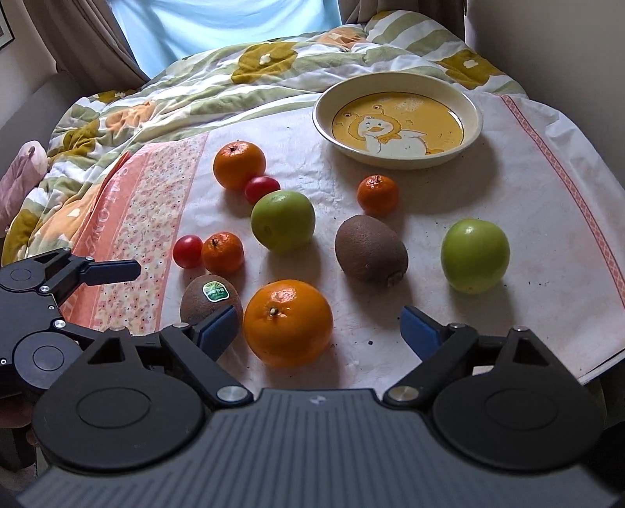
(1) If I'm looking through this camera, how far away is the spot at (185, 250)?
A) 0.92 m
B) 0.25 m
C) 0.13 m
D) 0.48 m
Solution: B
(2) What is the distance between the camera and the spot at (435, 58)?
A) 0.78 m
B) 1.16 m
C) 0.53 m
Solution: A
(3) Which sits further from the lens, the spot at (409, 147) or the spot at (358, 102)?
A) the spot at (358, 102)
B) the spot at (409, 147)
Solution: A
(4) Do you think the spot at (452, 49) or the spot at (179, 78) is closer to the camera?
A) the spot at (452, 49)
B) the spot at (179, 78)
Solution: A
